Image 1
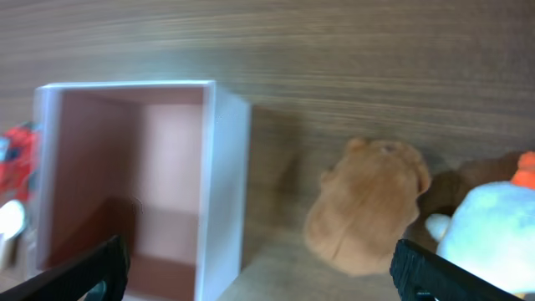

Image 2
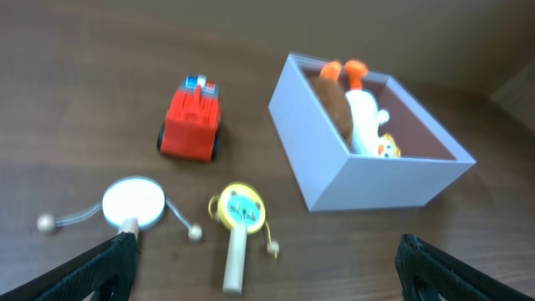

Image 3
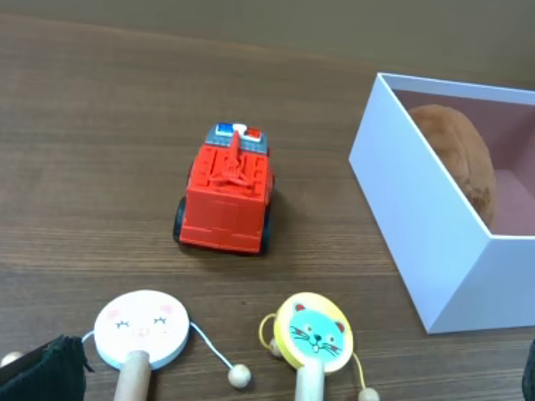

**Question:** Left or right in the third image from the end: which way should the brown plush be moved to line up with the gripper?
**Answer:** left

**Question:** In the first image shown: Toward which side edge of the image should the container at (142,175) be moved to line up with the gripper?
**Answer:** right

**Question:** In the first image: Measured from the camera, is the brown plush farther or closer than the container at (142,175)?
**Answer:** closer

